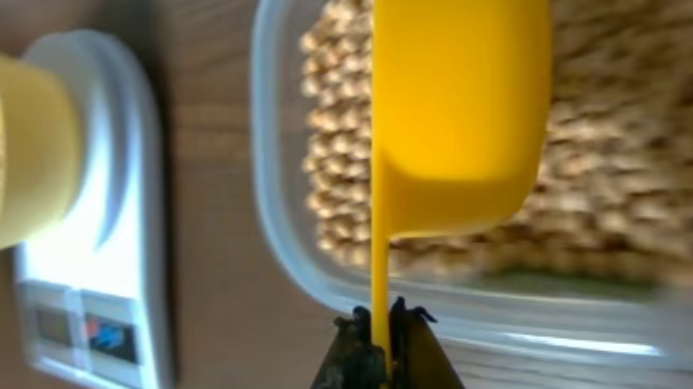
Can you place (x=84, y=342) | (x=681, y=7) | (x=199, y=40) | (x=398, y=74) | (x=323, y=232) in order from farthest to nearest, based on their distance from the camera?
(x=84, y=342) > (x=199, y=40) > (x=323, y=232) > (x=681, y=7) > (x=398, y=74)

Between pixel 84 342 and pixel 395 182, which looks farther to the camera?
pixel 84 342

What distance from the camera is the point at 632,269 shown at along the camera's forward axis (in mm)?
130

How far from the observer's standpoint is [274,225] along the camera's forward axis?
17.5cm

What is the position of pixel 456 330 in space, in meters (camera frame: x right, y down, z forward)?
(0.026, 0.032, 0.136)

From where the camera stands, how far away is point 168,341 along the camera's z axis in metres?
0.33

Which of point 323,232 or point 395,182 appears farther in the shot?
point 323,232

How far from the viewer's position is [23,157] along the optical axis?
11.27 inches

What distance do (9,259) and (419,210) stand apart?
1.587 ft

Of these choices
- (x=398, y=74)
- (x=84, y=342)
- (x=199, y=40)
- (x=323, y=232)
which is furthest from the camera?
(x=84, y=342)

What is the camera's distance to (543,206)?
14.3cm

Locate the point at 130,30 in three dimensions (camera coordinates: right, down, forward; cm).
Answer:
(-13.7, -10.4, 35.8)

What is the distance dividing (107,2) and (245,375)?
25.7cm

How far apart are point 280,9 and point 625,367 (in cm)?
15.8

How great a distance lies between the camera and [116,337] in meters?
0.34

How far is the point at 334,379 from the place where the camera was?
0.07 m

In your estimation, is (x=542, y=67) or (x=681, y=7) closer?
(x=542, y=67)

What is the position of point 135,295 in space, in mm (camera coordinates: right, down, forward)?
(-116, 55, 320)

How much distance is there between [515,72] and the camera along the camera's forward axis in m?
0.09

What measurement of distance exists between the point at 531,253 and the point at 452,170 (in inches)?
2.44

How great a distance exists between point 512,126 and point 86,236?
0.30m

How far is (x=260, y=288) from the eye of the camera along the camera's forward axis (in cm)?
28.8

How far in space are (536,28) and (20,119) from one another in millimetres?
272
